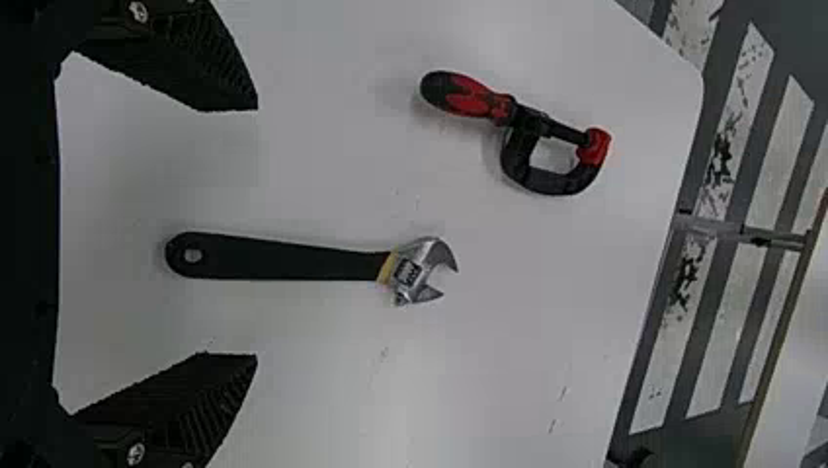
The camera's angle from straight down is 36°.
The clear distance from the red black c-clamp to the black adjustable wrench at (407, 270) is 0.076m.
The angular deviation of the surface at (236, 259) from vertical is 88°.
